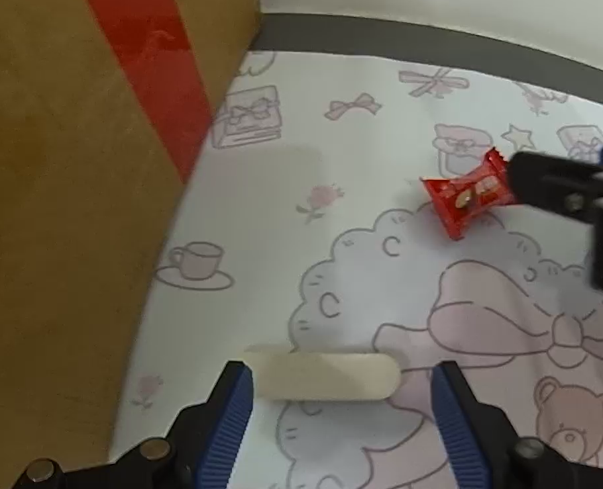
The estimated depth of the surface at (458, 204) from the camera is 6.3 inches.
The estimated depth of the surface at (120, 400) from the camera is 5.8 inches.
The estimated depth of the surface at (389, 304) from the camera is 6.2 inches.
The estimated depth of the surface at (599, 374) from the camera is 5.2 inches.
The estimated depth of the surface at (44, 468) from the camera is 2.6 inches.
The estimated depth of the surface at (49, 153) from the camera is 3.7 inches.
